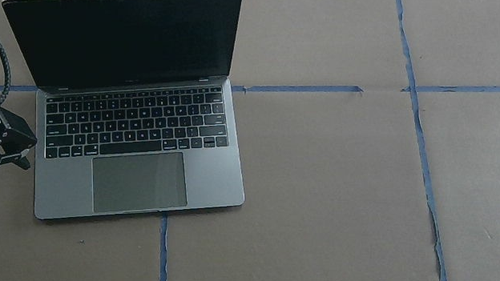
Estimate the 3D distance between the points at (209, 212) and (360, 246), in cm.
22.3
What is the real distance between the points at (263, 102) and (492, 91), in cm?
36.9
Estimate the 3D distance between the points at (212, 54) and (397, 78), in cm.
30.1
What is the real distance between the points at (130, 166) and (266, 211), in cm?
21.3
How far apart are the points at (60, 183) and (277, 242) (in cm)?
33.0
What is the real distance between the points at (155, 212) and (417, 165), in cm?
40.6
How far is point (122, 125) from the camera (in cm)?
86.1
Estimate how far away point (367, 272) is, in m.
0.797
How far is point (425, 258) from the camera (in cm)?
80.2
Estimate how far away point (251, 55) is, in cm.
92.5
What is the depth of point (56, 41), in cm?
93.1
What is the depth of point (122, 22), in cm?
94.9
